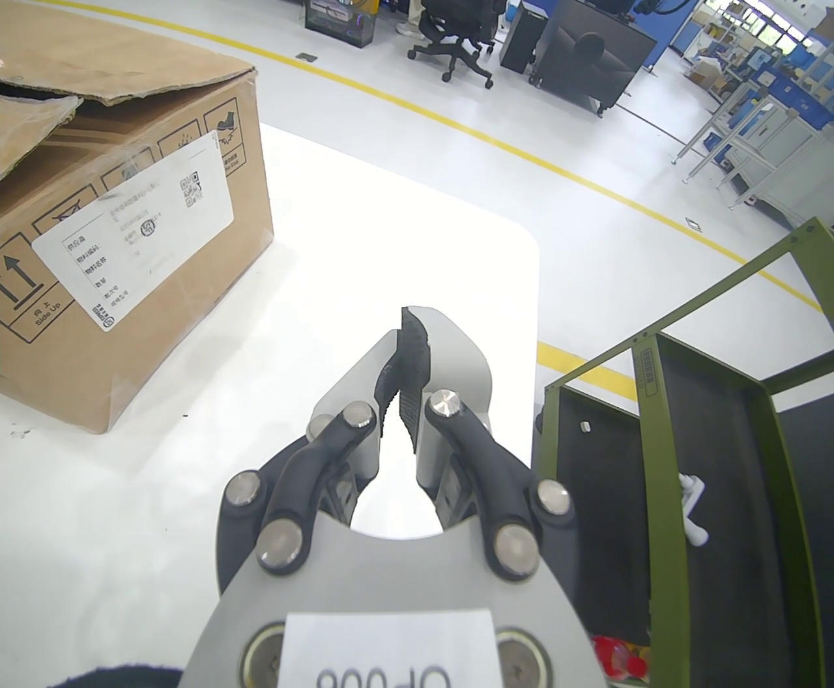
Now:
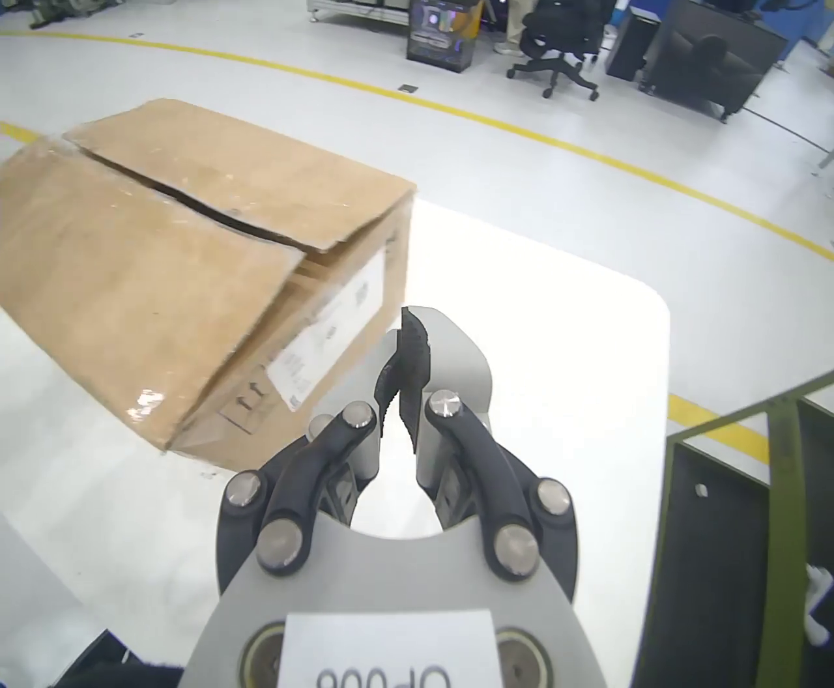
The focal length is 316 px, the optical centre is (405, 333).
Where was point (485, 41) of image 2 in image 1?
[387, 21]
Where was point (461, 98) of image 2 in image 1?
[361, 72]
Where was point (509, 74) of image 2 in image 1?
[410, 55]
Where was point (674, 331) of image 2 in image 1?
[559, 296]
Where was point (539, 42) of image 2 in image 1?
[440, 27]
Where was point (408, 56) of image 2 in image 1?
[307, 25]
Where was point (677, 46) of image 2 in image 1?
[562, 42]
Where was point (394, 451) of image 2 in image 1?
[257, 385]
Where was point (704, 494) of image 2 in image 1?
[587, 429]
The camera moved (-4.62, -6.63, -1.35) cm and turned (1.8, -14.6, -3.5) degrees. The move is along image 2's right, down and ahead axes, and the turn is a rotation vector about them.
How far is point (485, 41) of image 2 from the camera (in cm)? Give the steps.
Same point in image 1: (387, 21)
Lens distortion: too large to triangulate
Estimated depth ≈ 258.6 cm
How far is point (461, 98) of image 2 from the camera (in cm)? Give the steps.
Same point in image 1: (361, 72)
Lens distortion: too large to triangulate
Estimated depth ≈ 198.6 cm
